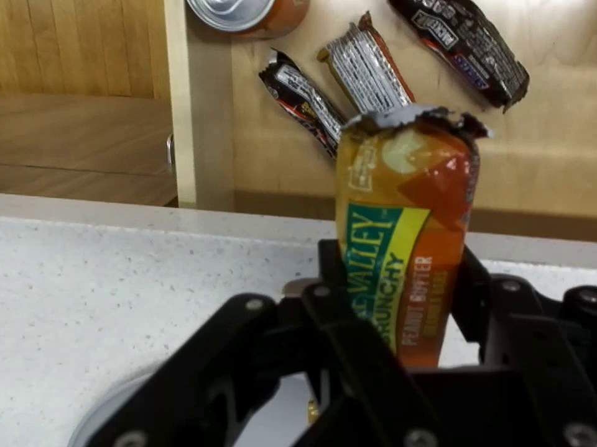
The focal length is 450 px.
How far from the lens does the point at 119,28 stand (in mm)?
1054

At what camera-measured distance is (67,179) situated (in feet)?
1.41

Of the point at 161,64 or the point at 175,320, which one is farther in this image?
the point at 161,64

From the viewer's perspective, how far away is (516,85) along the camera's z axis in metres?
0.31

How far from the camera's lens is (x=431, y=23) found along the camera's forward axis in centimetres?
30.5

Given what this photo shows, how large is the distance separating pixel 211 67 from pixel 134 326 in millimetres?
178

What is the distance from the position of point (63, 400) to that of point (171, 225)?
15.0 centimetres

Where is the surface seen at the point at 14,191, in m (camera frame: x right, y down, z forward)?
(-0.243, -0.028, 0.393)

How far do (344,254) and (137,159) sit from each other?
16.55 inches

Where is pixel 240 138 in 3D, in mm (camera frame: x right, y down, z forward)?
(-48, -71, 379)

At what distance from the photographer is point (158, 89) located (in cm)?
108.9

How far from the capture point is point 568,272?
217 millimetres

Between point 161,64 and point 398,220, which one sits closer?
point 398,220

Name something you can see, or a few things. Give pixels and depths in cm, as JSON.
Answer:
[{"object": "granola bar", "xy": [406, 236], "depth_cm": 13.6}]

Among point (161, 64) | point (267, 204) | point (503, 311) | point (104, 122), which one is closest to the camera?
point (503, 311)

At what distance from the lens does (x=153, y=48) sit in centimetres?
105.7

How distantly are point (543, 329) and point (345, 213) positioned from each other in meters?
0.06

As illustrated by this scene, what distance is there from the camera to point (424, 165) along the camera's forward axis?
4.97 inches
